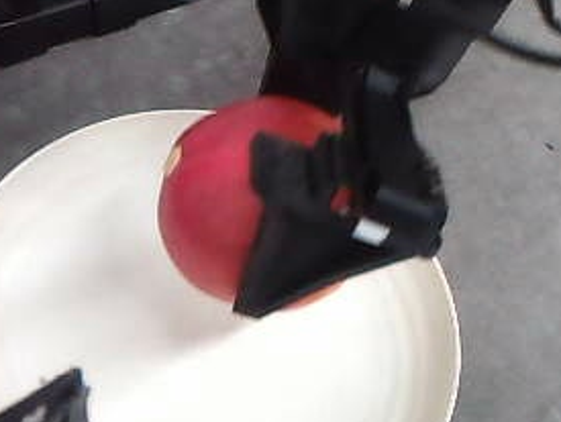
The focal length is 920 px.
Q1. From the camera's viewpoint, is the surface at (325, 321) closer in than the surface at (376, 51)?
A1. no

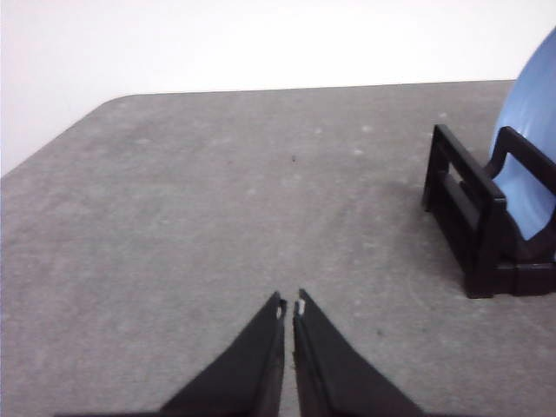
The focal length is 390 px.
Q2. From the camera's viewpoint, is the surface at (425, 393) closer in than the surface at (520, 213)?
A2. yes

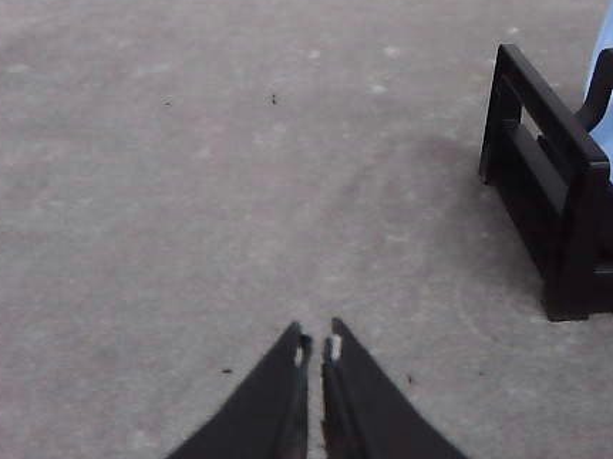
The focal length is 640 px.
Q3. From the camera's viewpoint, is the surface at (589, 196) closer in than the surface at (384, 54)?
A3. yes

